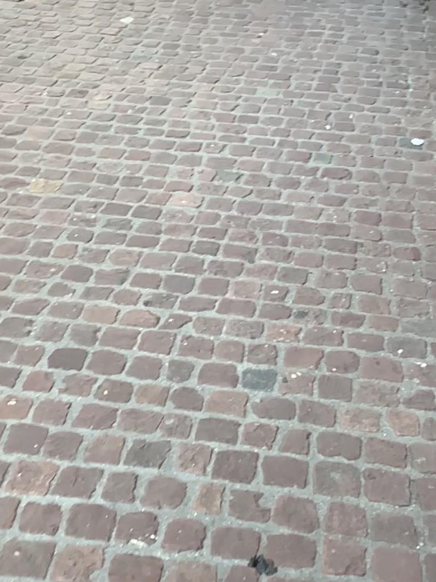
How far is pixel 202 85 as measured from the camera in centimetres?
401

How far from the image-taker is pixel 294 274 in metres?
2.74

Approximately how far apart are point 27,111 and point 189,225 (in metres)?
1.13

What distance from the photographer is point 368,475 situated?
2.03 m

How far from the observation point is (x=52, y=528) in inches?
74.7

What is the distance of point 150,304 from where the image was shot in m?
2.59

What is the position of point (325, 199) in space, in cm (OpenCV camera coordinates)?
(36, -31, 314)

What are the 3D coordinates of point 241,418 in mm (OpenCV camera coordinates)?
(56, 300, 2187)

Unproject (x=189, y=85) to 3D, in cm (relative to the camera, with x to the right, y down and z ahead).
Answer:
(-12, -89, 401)

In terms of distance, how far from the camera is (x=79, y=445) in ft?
6.91

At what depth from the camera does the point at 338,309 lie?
258cm

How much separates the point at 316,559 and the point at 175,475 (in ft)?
1.20

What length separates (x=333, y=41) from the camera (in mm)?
4544

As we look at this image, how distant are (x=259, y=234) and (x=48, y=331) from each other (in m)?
0.80

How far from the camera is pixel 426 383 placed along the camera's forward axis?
2.31 metres
